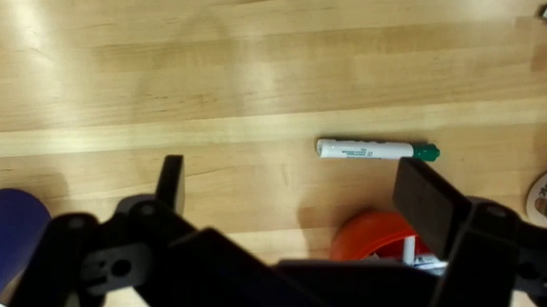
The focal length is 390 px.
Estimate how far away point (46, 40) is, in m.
0.365
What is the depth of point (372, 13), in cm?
35.6
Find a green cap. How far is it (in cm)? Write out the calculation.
Pixel: (431, 152)
Edges: (413, 152), (440, 152)
Apparent size = 440 - 413 = 27 px
Physical size ≈ 2.6 cm
Depth = focal length * physical size / apparent size = 390 * 2.6 / 27 = 37.6 cm
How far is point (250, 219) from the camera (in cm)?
42.1
